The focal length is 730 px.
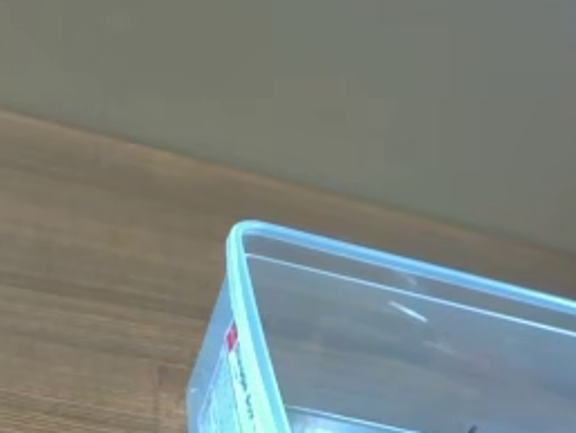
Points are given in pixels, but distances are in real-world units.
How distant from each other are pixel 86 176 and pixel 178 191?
0.074m

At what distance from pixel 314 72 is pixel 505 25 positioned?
0.514ft

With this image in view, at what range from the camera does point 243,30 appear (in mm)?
591

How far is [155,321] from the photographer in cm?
40.8

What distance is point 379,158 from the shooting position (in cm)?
67.9

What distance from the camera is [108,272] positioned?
1.413 feet

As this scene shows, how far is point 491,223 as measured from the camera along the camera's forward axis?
2.427ft

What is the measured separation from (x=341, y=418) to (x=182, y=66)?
0.324 metres

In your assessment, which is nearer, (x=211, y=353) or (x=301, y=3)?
(x=211, y=353)

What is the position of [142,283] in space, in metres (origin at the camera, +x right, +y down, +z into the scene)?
(-0.089, 0.041, 0.436)

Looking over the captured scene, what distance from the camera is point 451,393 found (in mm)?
406

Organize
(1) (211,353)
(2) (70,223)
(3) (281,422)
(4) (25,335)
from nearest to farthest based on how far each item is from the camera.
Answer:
(3) (281,422) < (1) (211,353) < (4) (25,335) < (2) (70,223)

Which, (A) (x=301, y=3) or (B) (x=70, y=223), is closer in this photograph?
(B) (x=70, y=223)

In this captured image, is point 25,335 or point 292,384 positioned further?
point 292,384

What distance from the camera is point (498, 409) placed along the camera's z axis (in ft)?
1.370

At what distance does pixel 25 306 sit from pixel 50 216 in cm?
10.1

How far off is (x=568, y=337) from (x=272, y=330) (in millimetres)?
153

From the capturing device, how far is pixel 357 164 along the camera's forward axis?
0.676 meters

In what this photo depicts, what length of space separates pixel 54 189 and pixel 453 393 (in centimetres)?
28.3

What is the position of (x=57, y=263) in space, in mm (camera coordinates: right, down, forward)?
(-137, 28, 418)

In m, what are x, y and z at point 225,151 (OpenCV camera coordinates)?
(-0.057, -0.057, 0.641)

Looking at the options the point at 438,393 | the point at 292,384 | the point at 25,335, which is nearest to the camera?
the point at 25,335

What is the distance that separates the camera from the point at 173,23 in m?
0.576
